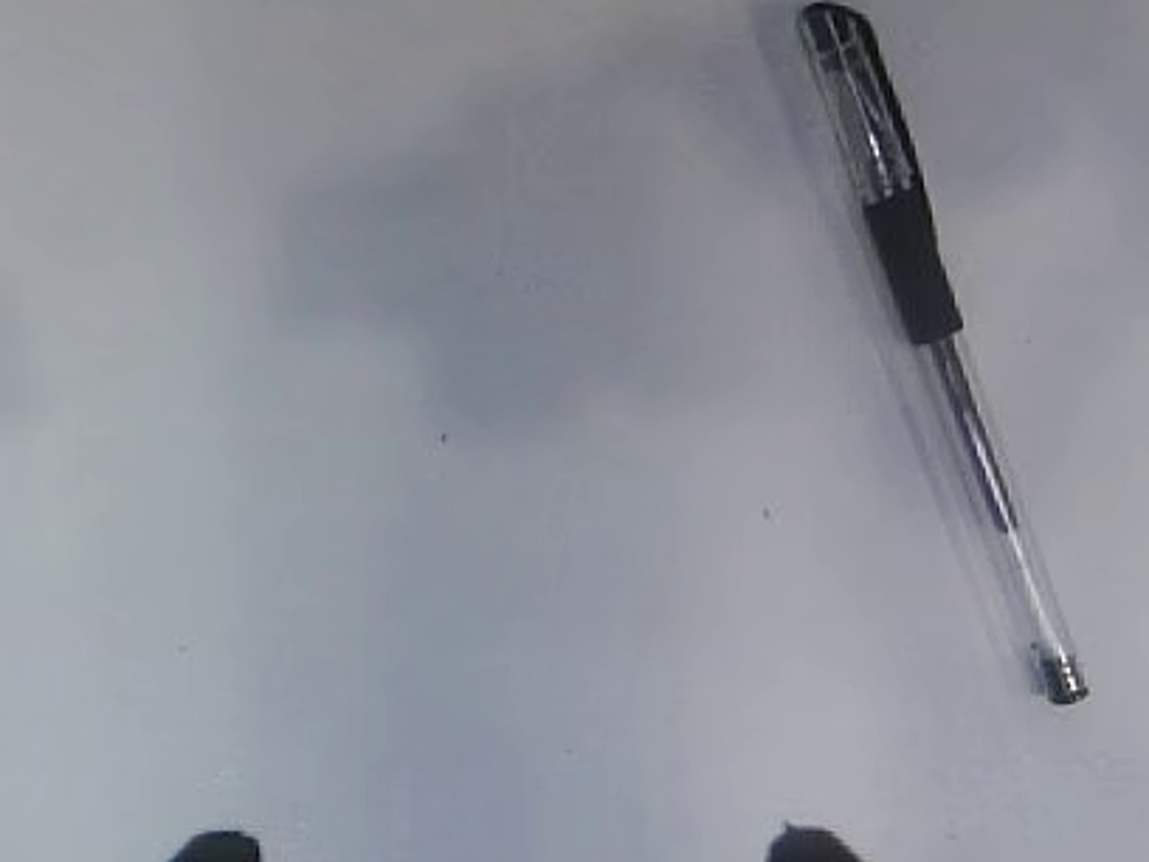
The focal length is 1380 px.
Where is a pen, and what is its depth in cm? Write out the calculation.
Position in the image: (837, 35)
Edges: (827, 2), (1064, 701)
Apparent span = sqrt((1064 - 827)**2 + (701 - 2)**2) = 738 px
Real span ~ 15.0 cm
Distance = focal length * real span / apparent span = 1380 * 15.0 / 738 = 28.0 cm
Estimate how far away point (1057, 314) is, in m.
0.289
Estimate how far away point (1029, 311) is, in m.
0.287
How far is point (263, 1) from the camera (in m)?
0.245
